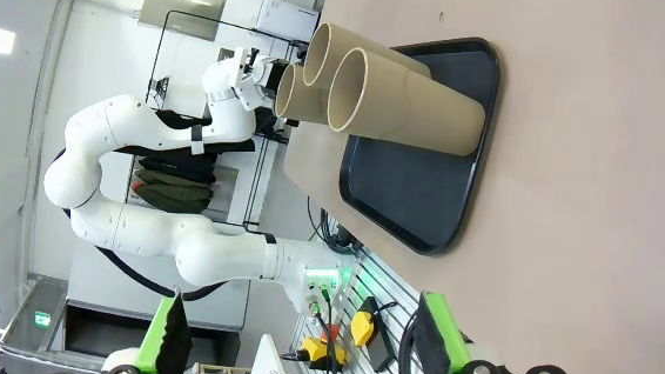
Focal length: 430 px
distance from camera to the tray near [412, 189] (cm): 55.2
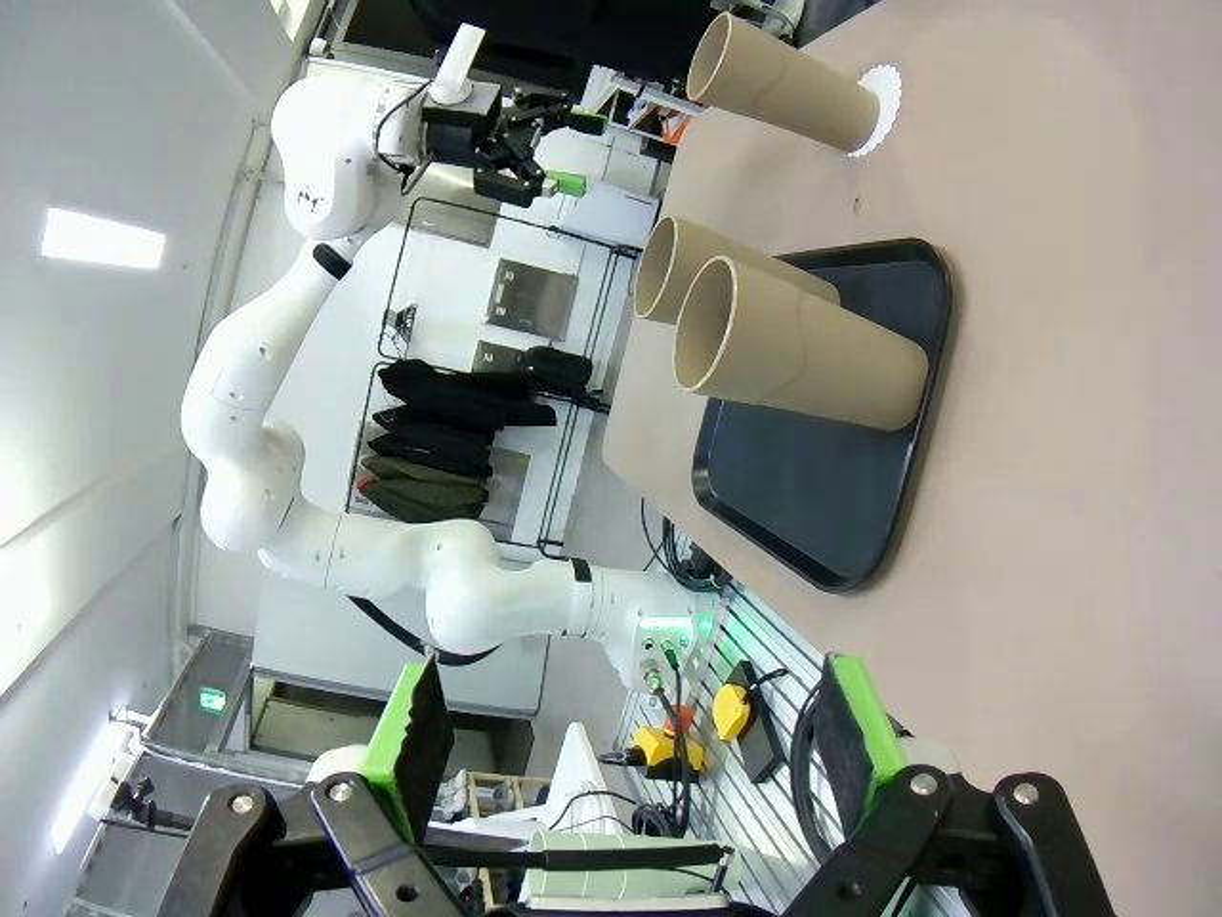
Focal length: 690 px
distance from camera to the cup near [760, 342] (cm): 38.3
